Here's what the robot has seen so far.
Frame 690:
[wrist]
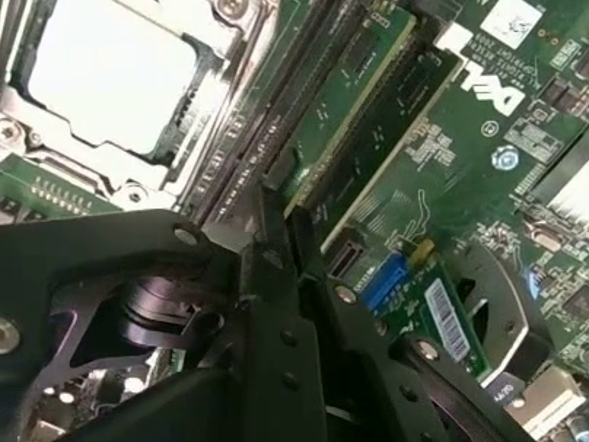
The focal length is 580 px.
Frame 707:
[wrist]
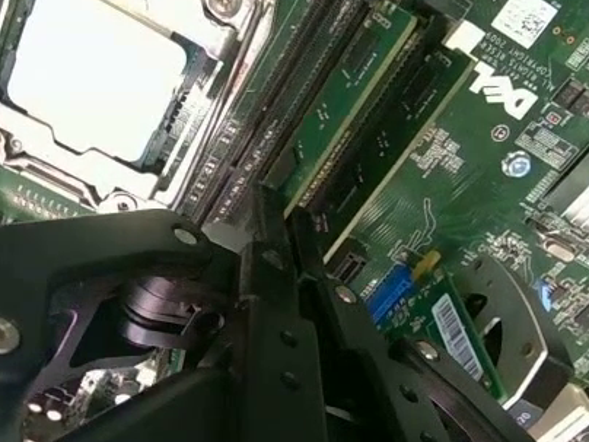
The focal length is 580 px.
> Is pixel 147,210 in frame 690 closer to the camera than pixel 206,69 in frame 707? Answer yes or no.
Yes.
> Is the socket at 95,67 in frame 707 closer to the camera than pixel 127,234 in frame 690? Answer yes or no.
No.
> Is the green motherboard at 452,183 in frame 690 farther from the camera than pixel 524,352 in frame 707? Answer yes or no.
Yes.
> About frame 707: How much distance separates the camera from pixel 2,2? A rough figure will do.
151 mm.
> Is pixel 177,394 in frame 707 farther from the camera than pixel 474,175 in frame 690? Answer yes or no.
No.
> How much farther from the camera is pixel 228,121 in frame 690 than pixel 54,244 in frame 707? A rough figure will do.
91 mm.
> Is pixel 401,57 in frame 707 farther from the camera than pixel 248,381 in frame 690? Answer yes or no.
Yes.
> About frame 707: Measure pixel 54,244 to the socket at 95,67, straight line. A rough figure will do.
82 mm.
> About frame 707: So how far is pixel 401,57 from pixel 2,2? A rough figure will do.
110 mm.
